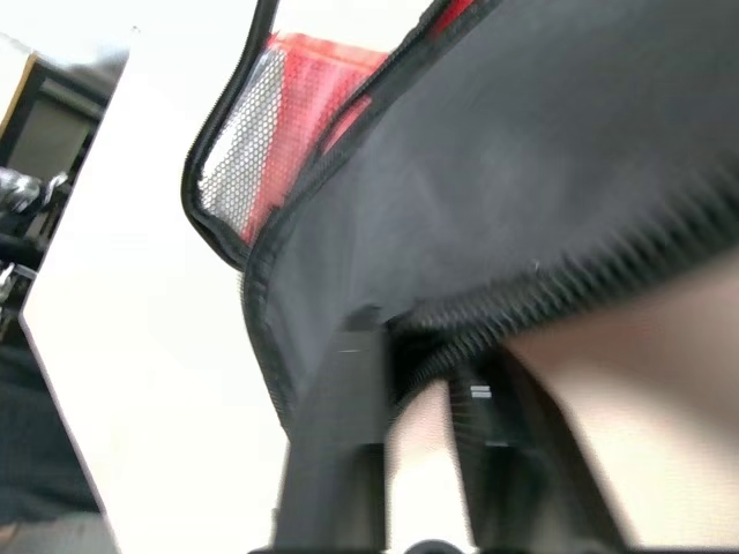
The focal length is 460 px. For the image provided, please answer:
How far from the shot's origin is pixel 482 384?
0.070 m

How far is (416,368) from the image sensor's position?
0.260ft

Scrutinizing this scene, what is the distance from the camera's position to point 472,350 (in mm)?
74

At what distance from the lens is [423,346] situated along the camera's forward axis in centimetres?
7.9

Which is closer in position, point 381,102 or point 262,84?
point 381,102

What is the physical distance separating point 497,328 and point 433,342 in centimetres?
1.1

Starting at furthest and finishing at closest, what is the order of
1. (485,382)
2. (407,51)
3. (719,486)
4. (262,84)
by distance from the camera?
(262,84), (407,51), (719,486), (485,382)

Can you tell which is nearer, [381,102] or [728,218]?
[728,218]

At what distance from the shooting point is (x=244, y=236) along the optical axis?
0.720 ft

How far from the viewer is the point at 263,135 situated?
0.739 feet

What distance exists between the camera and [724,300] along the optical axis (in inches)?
4.23

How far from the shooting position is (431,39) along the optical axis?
0.517 ft

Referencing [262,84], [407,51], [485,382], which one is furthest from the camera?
[262,84]

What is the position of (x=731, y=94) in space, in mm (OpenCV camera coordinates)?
(73, -36, 89)

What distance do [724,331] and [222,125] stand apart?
22.8cm

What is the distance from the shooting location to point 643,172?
0.307ft

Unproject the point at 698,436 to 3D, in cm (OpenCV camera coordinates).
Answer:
(7.8, 3.8, 10.4)

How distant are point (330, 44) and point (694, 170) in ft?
0.597

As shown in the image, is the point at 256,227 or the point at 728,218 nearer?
the point at 728,218

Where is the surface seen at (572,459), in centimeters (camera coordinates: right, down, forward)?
(2.9, 2.6, 6.3)

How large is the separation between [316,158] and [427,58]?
61 mm

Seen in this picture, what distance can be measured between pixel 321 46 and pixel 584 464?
215 mm
